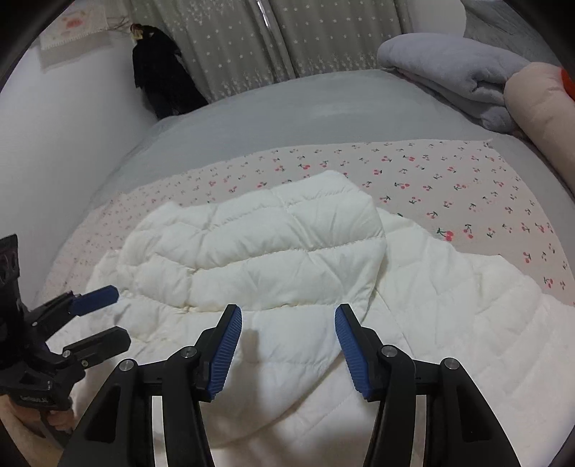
<question>Which of the sheet at (449,187) and the jacket at (449,305) is at the front, depth-wise?
[a] the jacket
[b] the sheet</question>
<answer>a</answer>
<question>Work out how far the spot at pixel (284,128) is from the camera's viewpoint.
[a] 22 centimeters
[b] 43 centimeters</question>
<answer>b</answer>
<question>How far would I have to move to get from the jacket at (449,305) to the spot at pixel (418,271) in a straight line?
[a] 6 centimeters
[b] 1 centimeter
[c] 3 centimeters
[d] 2 centimeters</question>
<answer>c</answer>
<question>how far is it the spot at pixel (284,128) to the sheet at (449,187)
[a] 35 centimeters
[b] 62 centimeters</question>
<answer>a</answer>
